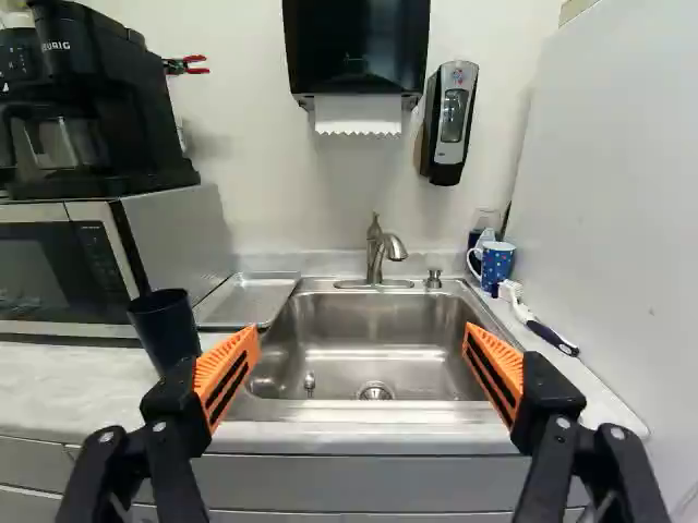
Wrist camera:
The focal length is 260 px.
Give me the depth of the sink near (x=376, y=337).
Roughly 0.851 meters
The point at (x=373, y=268) — depth?
Roughly 0.808 meters
The point at (x=291, y=316) is how far from the camera?
Roughly 0.773 meters
nearer the camera? the point at (x=202, y=116) or the point at (x=538, y=374)
The point at (x=538, y=374)
How far off is the point at (x=476, y=367) from whoever took this picture?
Roughly 0.164 meters
Depth reading at the point at (x=228, y=491)?
Roughly 0.438 meters
So how far away from us is the point at (x=275, y=21) in this picture?
Roughly 0.680 meters
How far apart are the sink near (x=376, y=337) and the point at (x=538, y=374) in real space, point to point?
Roughly 0.747 meters
